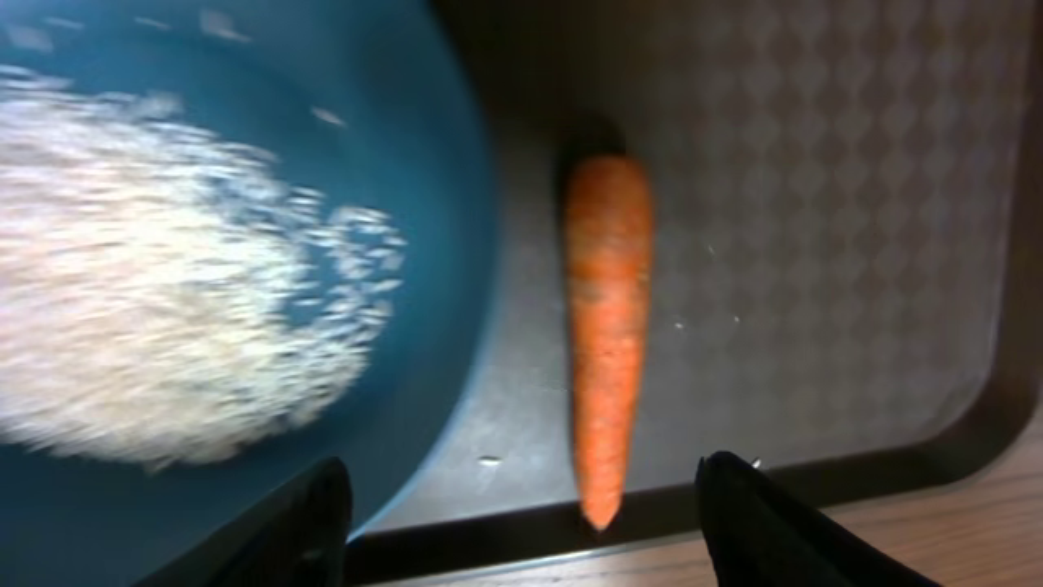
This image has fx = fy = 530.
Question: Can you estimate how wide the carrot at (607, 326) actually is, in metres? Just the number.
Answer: 0.024

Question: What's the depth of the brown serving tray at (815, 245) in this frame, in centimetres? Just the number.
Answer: 19.9

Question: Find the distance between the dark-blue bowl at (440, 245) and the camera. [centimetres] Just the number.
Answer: 16.1

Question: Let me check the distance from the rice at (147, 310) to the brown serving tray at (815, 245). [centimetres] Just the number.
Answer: 23.3

